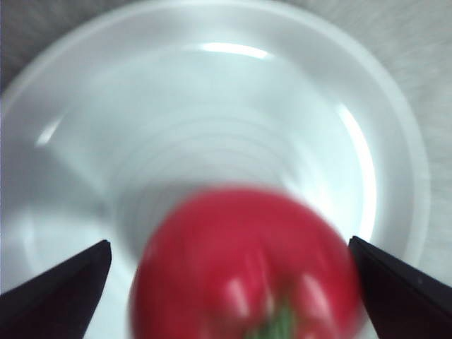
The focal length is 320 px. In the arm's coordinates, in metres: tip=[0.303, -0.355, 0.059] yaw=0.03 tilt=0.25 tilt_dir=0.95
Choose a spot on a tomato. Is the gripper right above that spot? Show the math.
Tomato: pixel (247, 268)
Where the gripper would land: (233, 247)
Gap right in the image: about 0.001 m
Gap up in the image: about 0.002 m
Image right, in the arm's axes = (cos(yaw), sin(yaw)) = (cos(0.03), sin(0.03)) = (1.000, 0.030)
Image up, in the arm's axes = (-sin(yaw), cos(yaw)) = (-0.030, 1.000)
Move = gap right * image right + gap up * image up = 0.001 * (1.000, 0.030) + 0.002 * (-0.030, 1.000) = (0.001, 0.002) m
Goal = tip + move = (0.303, -0.355) + (0.001, 0.002) = (0.304, -0.353) m
Distance to move = sqrt(0.001^2 + 0.002^2) = 0.002 m
Lined up (within 0.02 m)? 0.002 < 0.02, so yes
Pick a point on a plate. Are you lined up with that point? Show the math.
Plate: pixel (212, 106)
Where the gripper would land: (233, 247)
Gap right in the image: about -0.005 m
Gap up in the image: about 0.054 m
Image right, in the arm's axes = (cos(yaw), sin(yaw)) = (cos(0.03), sin(0.03)) = (1.000, 0.030)
Image up, in the arm's axes = (-sin(yaw), cos(yaw)) = (-0.030, 1.000)
Move = gap right * image right + gap up * image up = -0.005 * (1.000, 0.030) + 0.054 * (-0.030, 1.000) = (-0.007, 0.054) m
Goal = tip + move = (0.303, -0.355) + (-0.007, 0.054) = (0.296, -0.301) m
Distance to move = sqrt((-0.007)^2 + 0.054^2) = 0.054 m
Lined up (within 0.02 m)? 0.054 >= 0.02, so no
